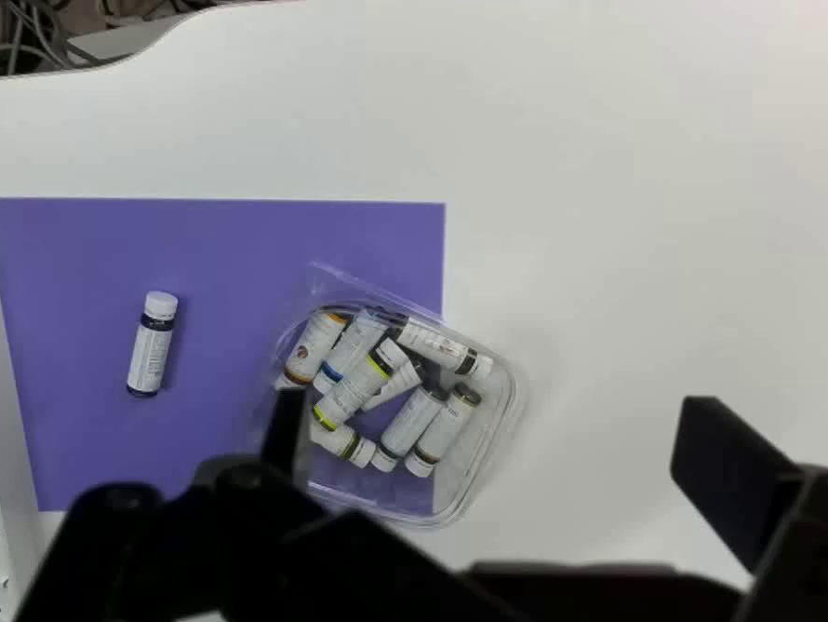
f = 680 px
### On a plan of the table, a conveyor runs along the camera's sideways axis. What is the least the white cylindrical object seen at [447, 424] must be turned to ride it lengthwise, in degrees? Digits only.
58

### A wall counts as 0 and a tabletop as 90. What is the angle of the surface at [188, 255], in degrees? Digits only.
89

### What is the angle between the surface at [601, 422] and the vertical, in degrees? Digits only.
90

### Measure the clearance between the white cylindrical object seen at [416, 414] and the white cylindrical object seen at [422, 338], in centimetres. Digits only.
1.9

